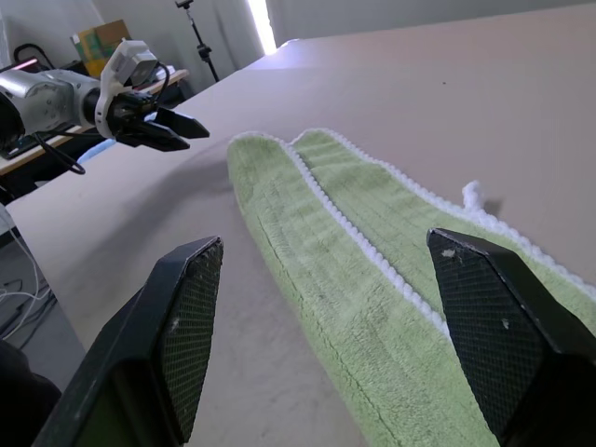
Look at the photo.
- Compute the norm of the vector from the surface at column 159, row 175 to the surface at column 277, row 282.
a. 12.4 inches b. 26.6 inches
- a
- What's the camera depth reading for the surface at column 198, row 379?
a. 3.0 inches b. 0.3 inches c. 0.7 inches d. 1.5 inches
- a
- Looking at this photo, what's the depth of the surface at column 108, row 106?
a. 27.9 inches b. 15.9 inches
- b
- What distance is the surface at column 314, row 285 from the camera at?
a. 9.3 inches b. 20.0 inches
- a
- Camera-to-surface at column 448, row 222 range?
a. 10.0 inches b. 6.6 inches c. 15.1 inches
- a
- What's the range from the camera to the surface at column 277, row 282?
a. 10.4 inches b. 6.7 inches
- a
